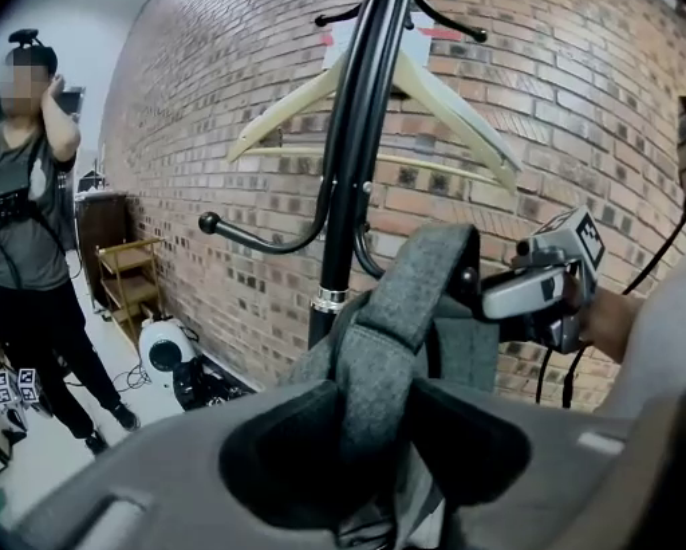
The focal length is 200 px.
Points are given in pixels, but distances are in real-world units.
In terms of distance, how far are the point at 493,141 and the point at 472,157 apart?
0.038 metres

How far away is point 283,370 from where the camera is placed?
837 millimetres

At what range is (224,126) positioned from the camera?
652 millimetres

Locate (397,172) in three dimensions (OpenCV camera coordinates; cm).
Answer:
(12.5, -25.0, 45.0)

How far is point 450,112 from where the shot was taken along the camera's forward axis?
19.4 centimetres

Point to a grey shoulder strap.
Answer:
(390,334)

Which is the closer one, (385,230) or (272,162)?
(385,230)

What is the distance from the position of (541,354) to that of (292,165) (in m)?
0.914

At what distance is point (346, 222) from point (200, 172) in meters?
0.941

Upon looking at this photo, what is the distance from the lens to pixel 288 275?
2.215 ft

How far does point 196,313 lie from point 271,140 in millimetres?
1164

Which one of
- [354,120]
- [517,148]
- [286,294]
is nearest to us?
[354,120]

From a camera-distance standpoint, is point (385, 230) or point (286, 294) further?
point (286, 294)

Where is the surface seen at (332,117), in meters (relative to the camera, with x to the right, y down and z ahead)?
(-0.014, -0.149, 0.168)

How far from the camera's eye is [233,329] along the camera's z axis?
0.919 m

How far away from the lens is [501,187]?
0.224m

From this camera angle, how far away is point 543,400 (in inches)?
15.46

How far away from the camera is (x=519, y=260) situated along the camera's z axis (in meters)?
0.183
